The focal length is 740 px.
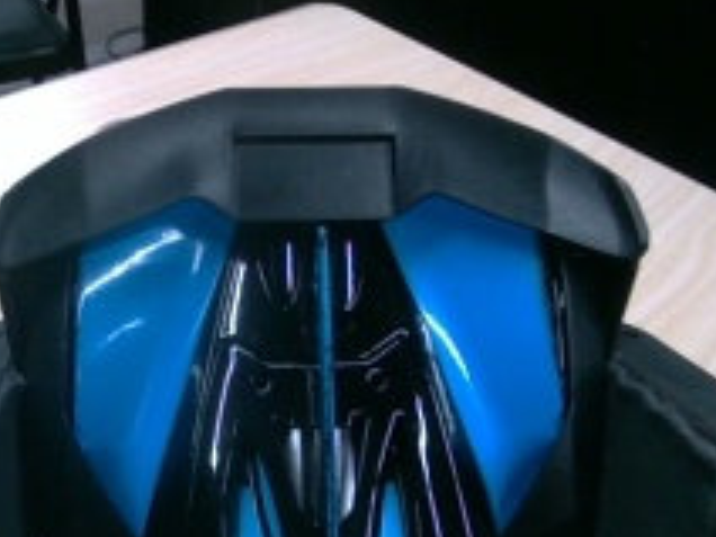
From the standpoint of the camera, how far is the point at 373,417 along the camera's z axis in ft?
0.25

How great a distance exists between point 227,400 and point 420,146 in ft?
0.11

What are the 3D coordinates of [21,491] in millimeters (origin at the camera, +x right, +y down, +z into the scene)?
(-37, 24, 74)

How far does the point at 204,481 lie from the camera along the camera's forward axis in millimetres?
74

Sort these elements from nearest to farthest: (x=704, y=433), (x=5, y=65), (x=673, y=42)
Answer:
(x=704, y=433) → (x=673, y=42) → (x=5, y=65)

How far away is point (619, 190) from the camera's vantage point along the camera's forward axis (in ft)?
0.28

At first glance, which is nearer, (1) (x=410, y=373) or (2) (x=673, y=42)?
(1) (x=410, y=373)

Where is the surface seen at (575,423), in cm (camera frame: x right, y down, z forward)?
(2.2, 1.6, 8.1)

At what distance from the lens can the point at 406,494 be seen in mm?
77

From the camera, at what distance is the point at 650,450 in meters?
0.08

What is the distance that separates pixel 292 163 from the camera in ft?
0.26

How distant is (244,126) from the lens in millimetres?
79

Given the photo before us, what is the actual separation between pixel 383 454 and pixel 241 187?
3.2cm

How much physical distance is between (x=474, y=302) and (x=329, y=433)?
0.068 ft

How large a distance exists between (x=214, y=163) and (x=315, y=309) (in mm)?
19

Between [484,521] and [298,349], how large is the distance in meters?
0.03

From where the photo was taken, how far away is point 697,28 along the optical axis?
0.86m

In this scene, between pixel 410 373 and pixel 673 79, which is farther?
pixel 673 79

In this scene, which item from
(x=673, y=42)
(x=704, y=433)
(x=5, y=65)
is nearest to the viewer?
(x=704, y=433)

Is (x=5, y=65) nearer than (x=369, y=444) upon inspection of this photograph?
No

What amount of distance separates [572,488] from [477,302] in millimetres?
22

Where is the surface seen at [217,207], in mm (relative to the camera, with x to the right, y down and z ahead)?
(-15, -6, 77)

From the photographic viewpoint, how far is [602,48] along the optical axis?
3.054ft
